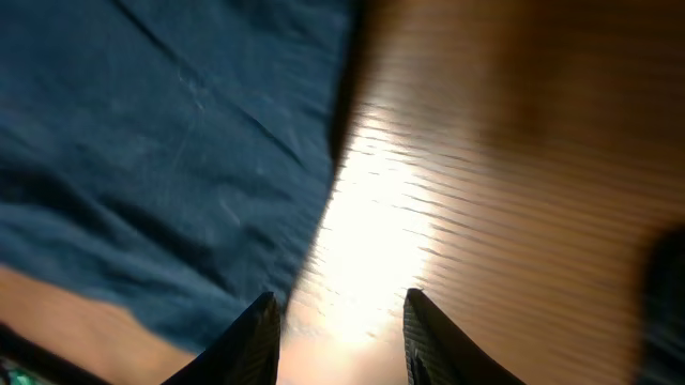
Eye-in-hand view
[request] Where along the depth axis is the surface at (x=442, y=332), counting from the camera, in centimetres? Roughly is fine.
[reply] Its depth is about 7 cm.
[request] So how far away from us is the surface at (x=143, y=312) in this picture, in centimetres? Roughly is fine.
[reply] Looks like 23 cm.
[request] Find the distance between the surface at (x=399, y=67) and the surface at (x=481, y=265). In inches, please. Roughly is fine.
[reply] They're about 3 in apart.
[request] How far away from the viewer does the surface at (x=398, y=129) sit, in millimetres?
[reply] Approximately 123 mm.
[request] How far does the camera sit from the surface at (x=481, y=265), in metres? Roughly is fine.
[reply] 0.14 m or so.
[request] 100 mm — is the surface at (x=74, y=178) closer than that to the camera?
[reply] no
